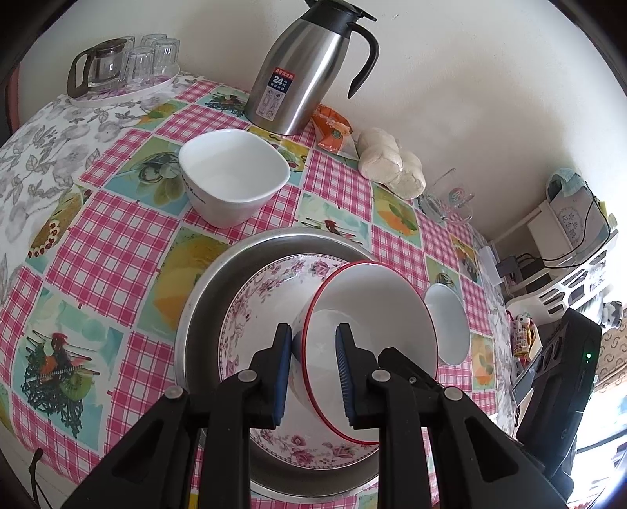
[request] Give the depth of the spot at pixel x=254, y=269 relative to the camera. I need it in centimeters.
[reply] About 18 centimeters
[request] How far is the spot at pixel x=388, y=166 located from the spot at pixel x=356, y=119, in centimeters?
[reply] About 19 centimeters
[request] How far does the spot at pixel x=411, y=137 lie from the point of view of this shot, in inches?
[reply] About 20 inches
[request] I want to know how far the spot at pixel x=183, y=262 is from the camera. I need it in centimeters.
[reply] About 21 centimeters
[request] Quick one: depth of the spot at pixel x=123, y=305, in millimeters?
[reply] About 164 millimeters
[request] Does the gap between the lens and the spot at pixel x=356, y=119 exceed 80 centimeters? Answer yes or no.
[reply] No
